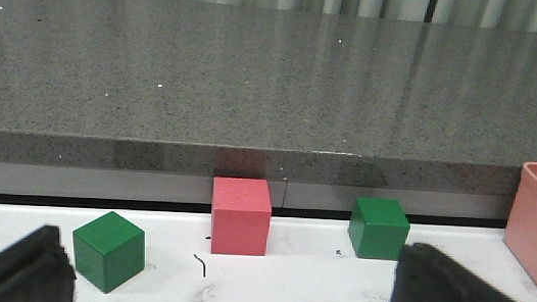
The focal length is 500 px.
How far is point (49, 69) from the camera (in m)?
0.682
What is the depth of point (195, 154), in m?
0.554
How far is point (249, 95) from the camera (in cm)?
67.5
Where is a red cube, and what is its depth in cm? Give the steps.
Position in the image: (240, 200)
Endpoints: (239, 254), (243, 179)
Size in the image = √((243 − 239)² + (254 − 179)²) = 75 px
Actual size ≈ 8.1 cm
Distance = focal length × actual size / size in the image = 500 × 8.1 / 75 = 54.0 cm
